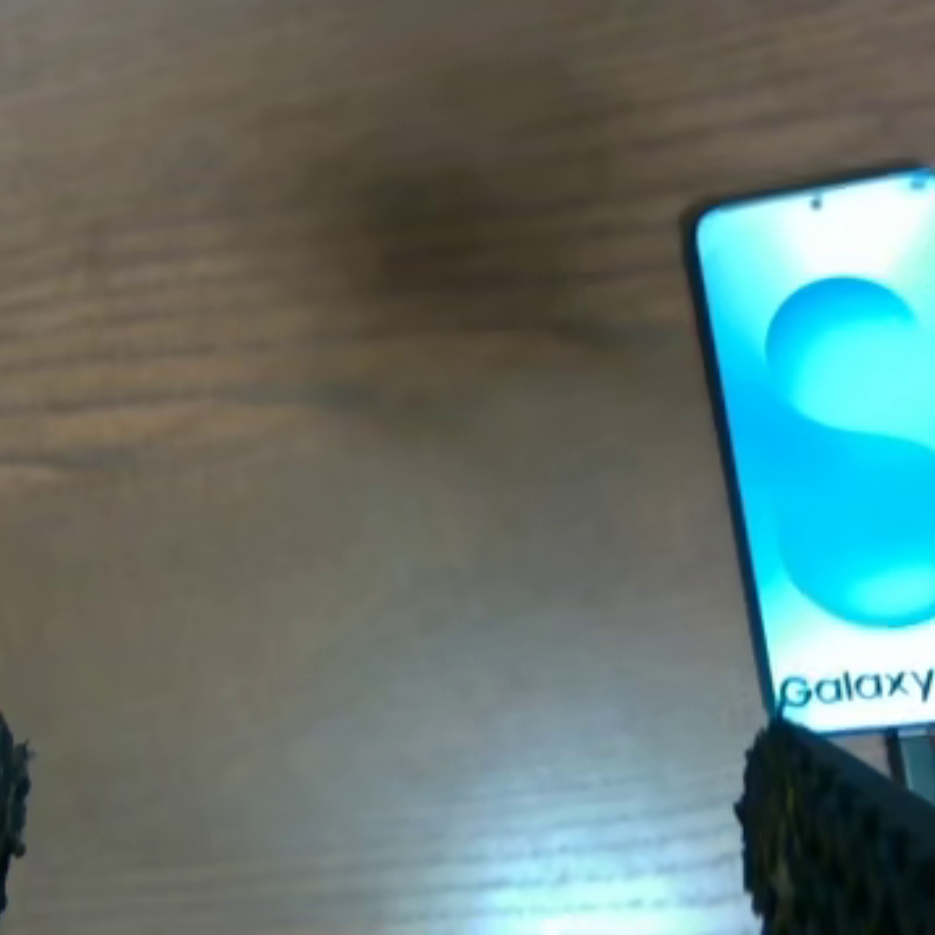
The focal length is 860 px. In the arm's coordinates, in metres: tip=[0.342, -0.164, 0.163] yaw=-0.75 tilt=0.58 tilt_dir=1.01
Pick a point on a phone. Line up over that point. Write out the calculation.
Phone: at (899, 642)
Going straight down, the gripper lands at: (454, 636)
Error right in the image ≈ 0.124 m
Error up in the image ≈ 0.002 m
Image right, in the arm's axes = (cos(yaw), sin(yaw)) = (cos(-0.75), sin(-0.75)) = (0.732, -0.682)
Image up, in the arm's axes = (-sin(yaw), cos(yaw)) = (0.682, 0.732)
Move = error right × image right + error up × image up = 0.124 × (0.732, -0.682) + 0.002 × (0.682, 0.732) = (0.092, -0.083) m
Goal = tip + move = (0.342, -0.164) + (0.092, -0.083) = (0.434, -0.247) m
Length of the move = √(0.092² + (-0.083)²) = 0.124 m
Lined up before the move (within 0.02 m)? 0.124 ≥ 0.02, so no
